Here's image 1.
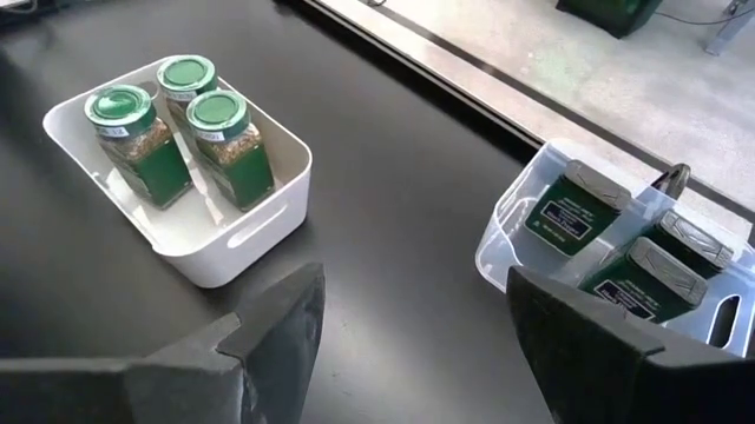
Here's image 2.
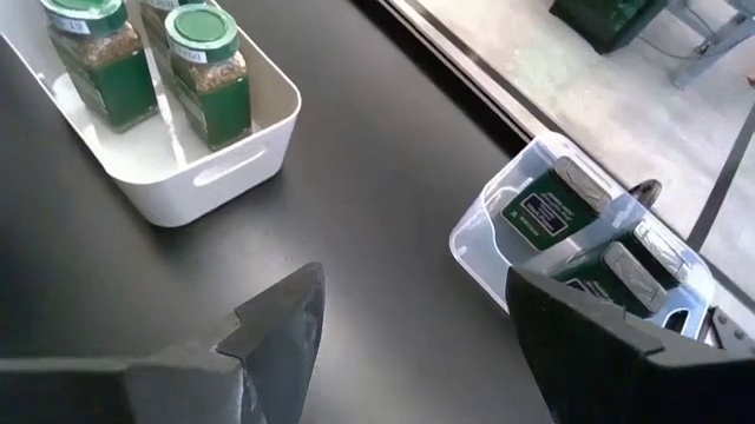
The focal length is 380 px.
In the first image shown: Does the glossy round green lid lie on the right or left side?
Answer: left
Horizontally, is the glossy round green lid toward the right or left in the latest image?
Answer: left
